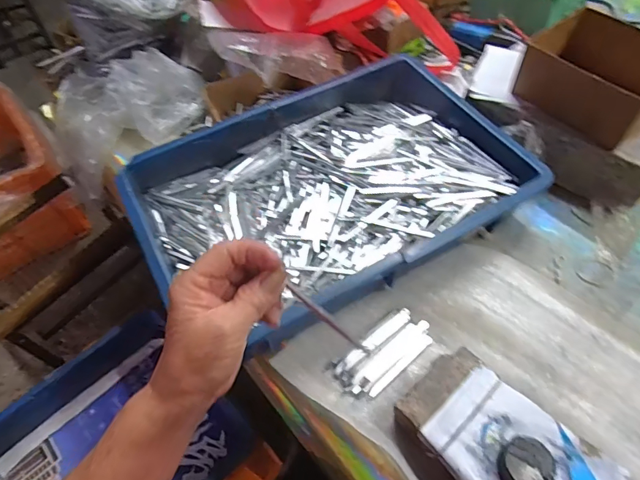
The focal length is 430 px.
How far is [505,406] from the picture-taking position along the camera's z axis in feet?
1.233

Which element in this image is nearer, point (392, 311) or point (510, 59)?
point (392, 311)

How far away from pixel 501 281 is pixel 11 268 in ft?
3.659

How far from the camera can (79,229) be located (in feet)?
3.864

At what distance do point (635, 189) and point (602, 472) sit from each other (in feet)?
1.046

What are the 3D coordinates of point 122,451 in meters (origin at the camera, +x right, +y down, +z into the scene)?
(-0.118, 0.127, 0.260)

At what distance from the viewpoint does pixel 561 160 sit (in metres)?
0.530

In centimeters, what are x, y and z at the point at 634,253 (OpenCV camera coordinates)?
(36.3, 1.5, 50.2)

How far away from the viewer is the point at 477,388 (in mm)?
384

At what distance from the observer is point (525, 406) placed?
1.232 feet

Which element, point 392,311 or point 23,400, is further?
point 23,400

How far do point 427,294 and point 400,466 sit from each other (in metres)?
0.171

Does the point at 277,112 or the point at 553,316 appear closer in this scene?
the point at 553,316

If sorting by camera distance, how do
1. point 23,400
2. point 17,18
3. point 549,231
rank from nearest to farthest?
point 549,231, point 23,400, point 17,18

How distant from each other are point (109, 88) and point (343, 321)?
46.8 cm

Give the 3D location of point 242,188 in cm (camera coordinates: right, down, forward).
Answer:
(-9.7, -6.4, 54.6)

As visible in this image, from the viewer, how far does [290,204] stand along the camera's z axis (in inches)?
20.71

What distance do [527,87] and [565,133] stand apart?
0.240 ft

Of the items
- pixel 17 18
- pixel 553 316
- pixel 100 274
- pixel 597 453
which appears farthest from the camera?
pixel 17 18

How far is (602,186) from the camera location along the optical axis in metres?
0.515

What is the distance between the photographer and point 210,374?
0.859 feet

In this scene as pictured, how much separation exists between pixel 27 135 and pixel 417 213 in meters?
0.964

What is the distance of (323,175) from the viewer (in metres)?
0.533
